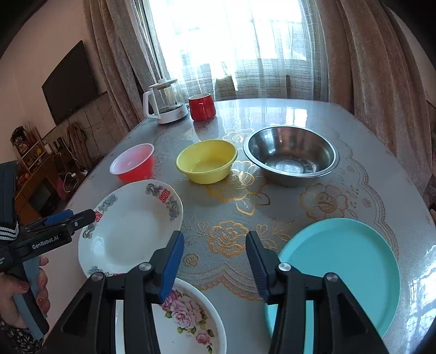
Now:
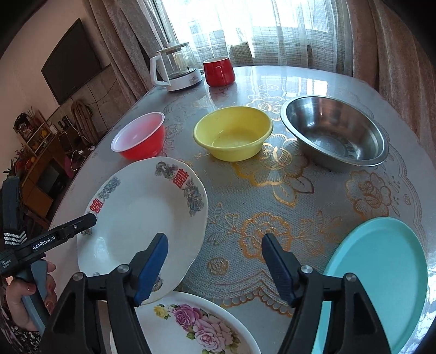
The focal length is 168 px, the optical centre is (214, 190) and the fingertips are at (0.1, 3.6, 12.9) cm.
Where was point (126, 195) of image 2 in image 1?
[121, 209]
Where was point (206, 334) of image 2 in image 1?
[181, 312]
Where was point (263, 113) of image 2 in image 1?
[231, 145]
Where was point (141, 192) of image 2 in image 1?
[133, 207]
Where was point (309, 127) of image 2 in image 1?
[270, 154]
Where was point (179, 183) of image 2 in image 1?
[163, 199]
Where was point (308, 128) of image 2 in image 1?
[269, 155]
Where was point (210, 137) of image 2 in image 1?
[189, 165]
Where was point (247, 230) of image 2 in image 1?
[213, 233]
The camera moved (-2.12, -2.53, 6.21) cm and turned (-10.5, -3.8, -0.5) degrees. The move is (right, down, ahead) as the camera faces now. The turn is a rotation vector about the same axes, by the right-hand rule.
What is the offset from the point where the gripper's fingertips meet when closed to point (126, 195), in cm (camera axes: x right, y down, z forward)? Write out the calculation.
In image 1: (121, 209)
Lens distortion: too large to triangulate
Depth ≈ 22.7 cm
Right of the camera ≈ -13.3 cm
Down from the camera ≈ 0.8 cm
From the fingertips = (right, down, depth) − fingertips = (-13.3, 0.8, 22.7) − (0.1, 3.6, 12.9) = (-13.4, -2.8, 9.8) cm
Between the fingers? no
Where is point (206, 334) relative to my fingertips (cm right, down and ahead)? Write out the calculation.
In image 1: (181, 312)
Lens distortion: too large to triangulate
Depth ≈ 11.3 cm
Right of the camera ≈ -0.7 cm
Down from the camera ≈ 13.4 cm
From the fingertips = (right, down, depth) − fingertips = (-0.7, 13.4, 11.3) − (0.1, 3.6, 12.9) = (-0.8, 9.8, -1.6) cm
Between the fingers? no
